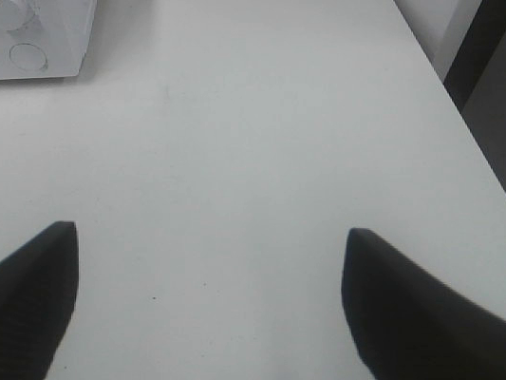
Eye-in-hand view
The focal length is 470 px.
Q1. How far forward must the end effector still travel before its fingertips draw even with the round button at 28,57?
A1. 0.391 m

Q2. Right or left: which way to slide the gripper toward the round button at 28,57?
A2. Left

